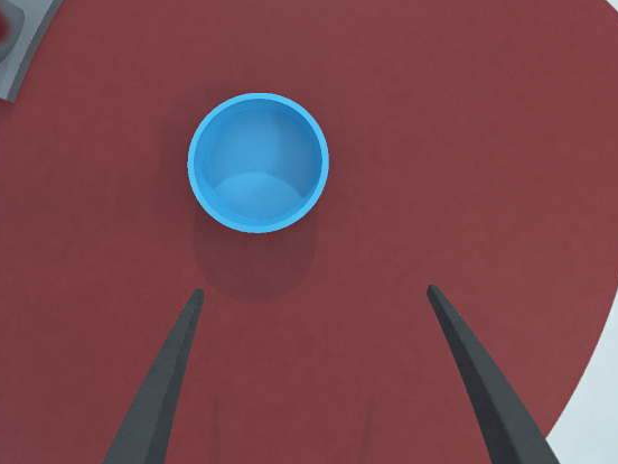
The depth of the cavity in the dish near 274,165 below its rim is 0.7 in.
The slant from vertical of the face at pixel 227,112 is 6 deg.
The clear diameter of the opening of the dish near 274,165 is 2.2 in.
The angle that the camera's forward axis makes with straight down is 7 deg.
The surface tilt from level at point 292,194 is 0 deg.
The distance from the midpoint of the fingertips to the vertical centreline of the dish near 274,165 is 2.2 in.
